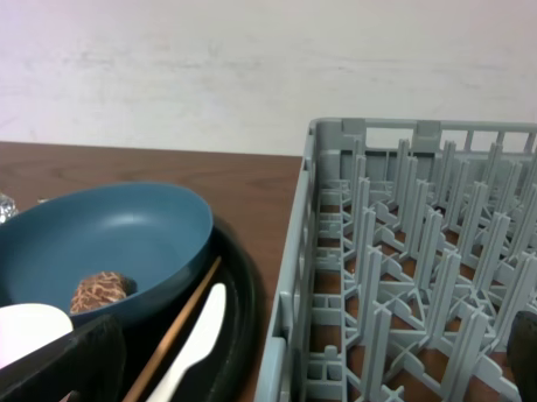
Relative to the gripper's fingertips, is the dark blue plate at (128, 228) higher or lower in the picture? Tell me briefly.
In the picture, the dark blue plate at (128, 228) appears higher than the gripper's fingertips.

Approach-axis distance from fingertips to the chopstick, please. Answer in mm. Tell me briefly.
117 mm along the approach axis.

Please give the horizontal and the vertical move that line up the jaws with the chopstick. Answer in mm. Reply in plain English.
120 mm to the left and 147 mm down in the tool frame.

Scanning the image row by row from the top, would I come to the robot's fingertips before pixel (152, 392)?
Yes.

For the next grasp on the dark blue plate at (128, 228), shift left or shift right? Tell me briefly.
Left for the dark blue plate.

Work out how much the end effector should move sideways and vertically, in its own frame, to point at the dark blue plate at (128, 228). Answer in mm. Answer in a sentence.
The gripper should go 206 mm to the left and 120 mm down.

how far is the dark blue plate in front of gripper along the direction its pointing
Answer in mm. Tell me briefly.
Approximately 291 mm.

